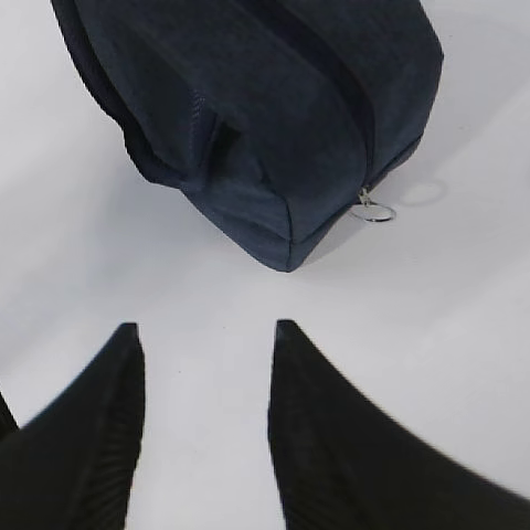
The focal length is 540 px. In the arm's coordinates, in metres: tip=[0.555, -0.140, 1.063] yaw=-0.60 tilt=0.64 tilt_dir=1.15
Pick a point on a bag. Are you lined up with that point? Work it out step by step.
Bag: pixel (273, 109)
Where the gripper would land if lowered vertically: (246, 355)
Offset right in the image ≈ 0.021 m
Offset up in the image ≈ 0.106 m
Image right, in the arm's axes = (cos(yaw), sin(yaw)) = (cos(-0.60), sin(-0.60)) = (0.825, -0.565)
Image up, in the arm's axes = (-sin(yaw), cos(yaw)) = (0.565, 0.825)
Move = offset right × image right + offset up × image up = 0.021 × (0.825, -0.565) + 0.106 × (0.565, 0.825) = (0.077, 0.076) m
Goal = tip + move = (0.555, -0.140) + (0.077, 0.076) = (0.632, -0.064) m
Length of the move = √(0.077² + 0.076²) = 0.108 m
Lined up (within 0.02 m)? 0.108 ≥ 0.02, so no
